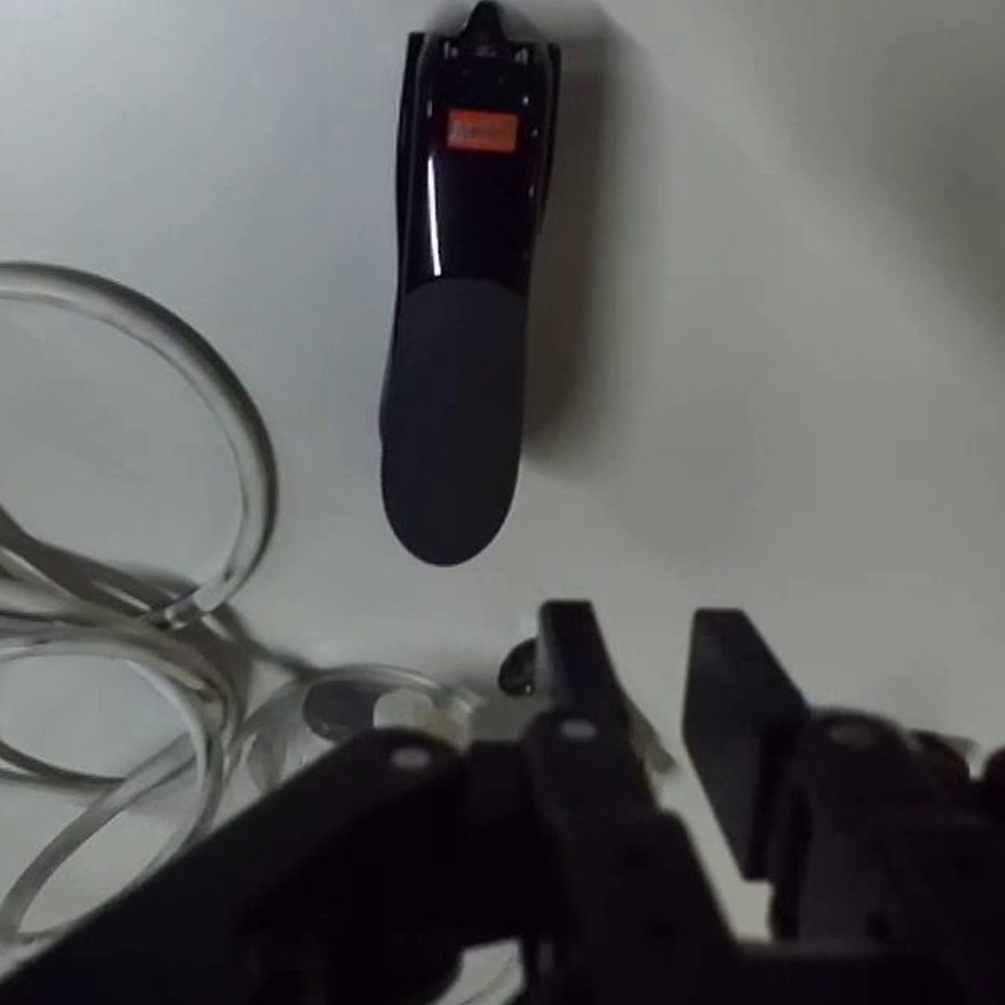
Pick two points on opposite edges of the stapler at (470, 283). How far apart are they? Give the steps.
Physical size ≈ 2.9 cm
Endpoints: (401, 277), (528, 289)
Size in the image = √((528 - 401)² + (289 - 277)²) = 128 px
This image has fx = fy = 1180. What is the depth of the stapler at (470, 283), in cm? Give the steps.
Distance = focal length × physical size / size in the image = 1180 × 2.9 / 128 = 26.7 cm
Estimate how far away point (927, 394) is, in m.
0.343
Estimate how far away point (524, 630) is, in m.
0.403
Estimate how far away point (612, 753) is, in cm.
12.4
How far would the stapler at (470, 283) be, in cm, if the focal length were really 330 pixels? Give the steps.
Distance = focal length × physical size / size in the image = 330 × 2.9 / 128 = 7.5 cm
